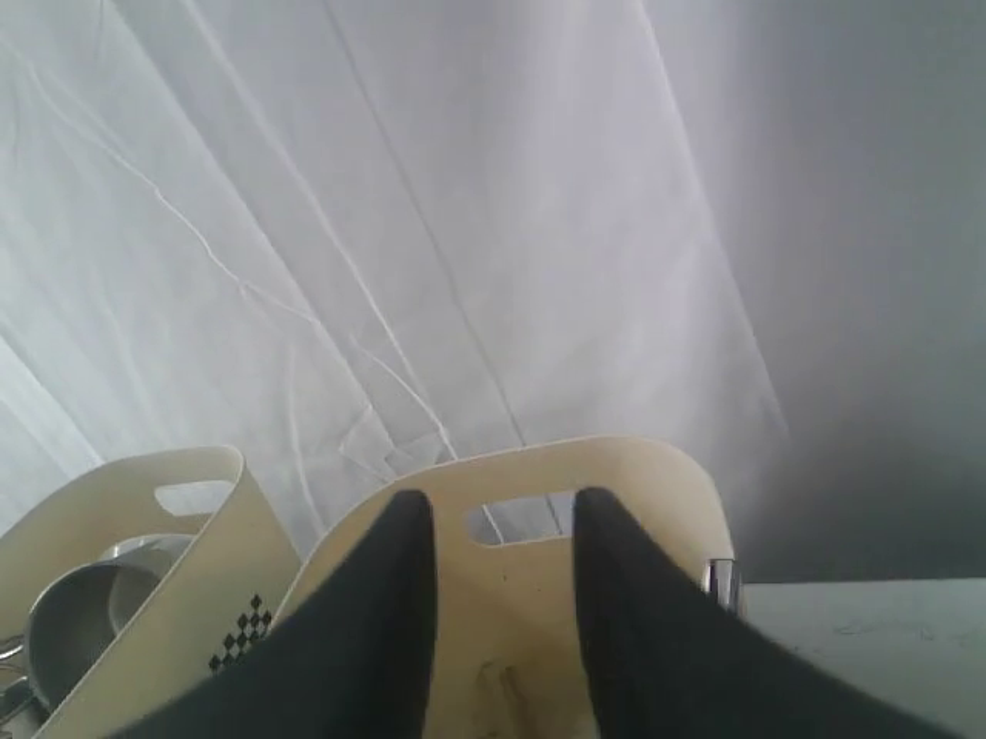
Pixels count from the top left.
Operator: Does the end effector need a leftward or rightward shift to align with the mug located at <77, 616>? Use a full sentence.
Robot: Horizontally, the mug located at <77, 616> is offset from the gripper to the left.
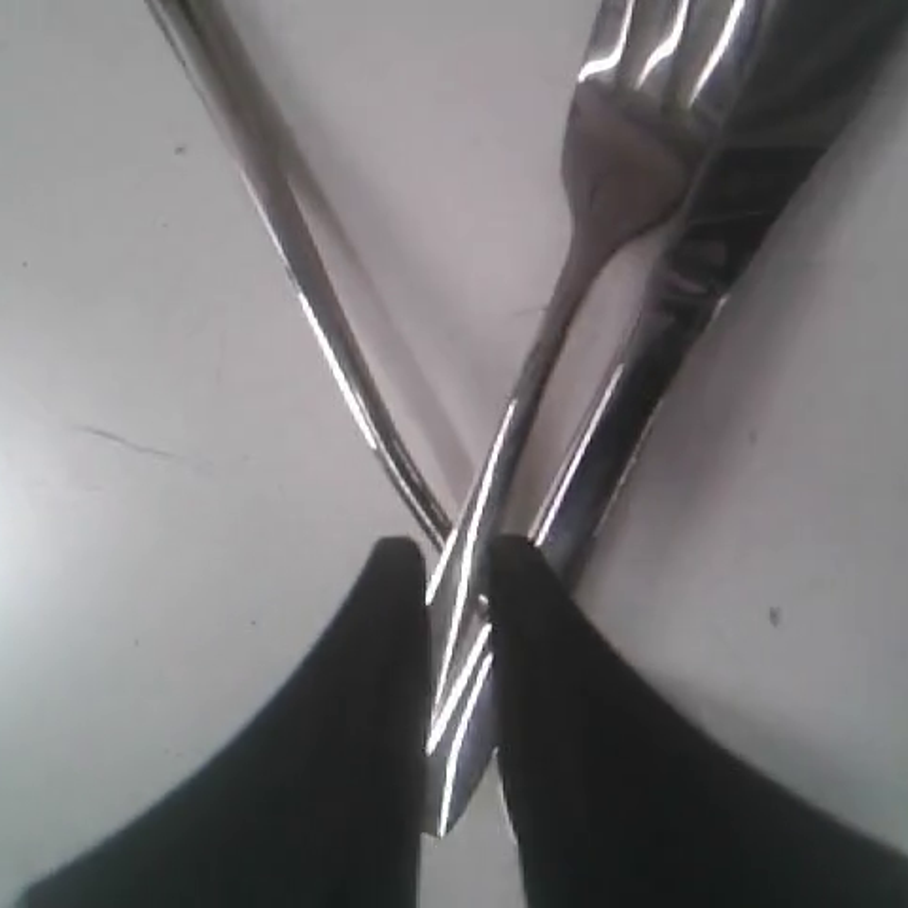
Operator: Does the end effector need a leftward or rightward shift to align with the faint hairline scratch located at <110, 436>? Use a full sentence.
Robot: Horizontally, the faint hairline scratch located at <110, 436> is offset from the gripper to the left.
